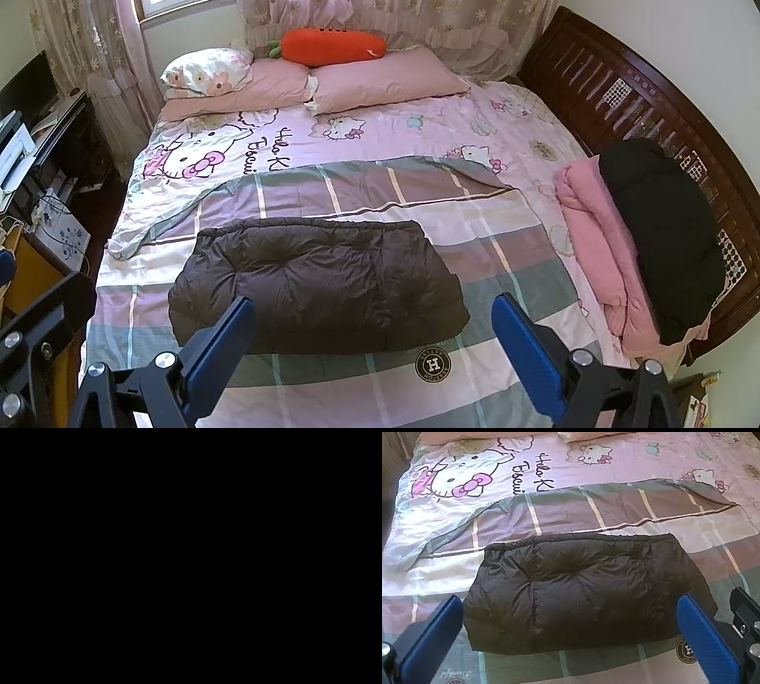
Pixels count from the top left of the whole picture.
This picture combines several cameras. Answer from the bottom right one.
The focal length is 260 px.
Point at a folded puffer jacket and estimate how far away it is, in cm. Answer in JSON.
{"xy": [587, 591], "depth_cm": 57.0}
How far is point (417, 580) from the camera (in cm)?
70.2
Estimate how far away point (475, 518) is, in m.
0.856
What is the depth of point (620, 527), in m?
0.855
